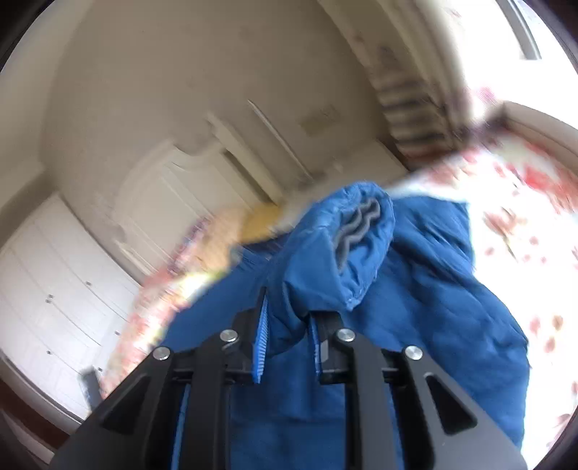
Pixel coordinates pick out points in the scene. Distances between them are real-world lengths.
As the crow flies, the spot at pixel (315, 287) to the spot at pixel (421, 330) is 103 millimeters.
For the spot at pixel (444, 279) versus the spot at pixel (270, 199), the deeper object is the spot at pixel (270, 199).
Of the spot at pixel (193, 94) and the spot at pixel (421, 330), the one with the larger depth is the spot at pixel (193, 94).
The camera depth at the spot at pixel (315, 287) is 95 millimeters.
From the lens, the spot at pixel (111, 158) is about 1115 millimeters away.
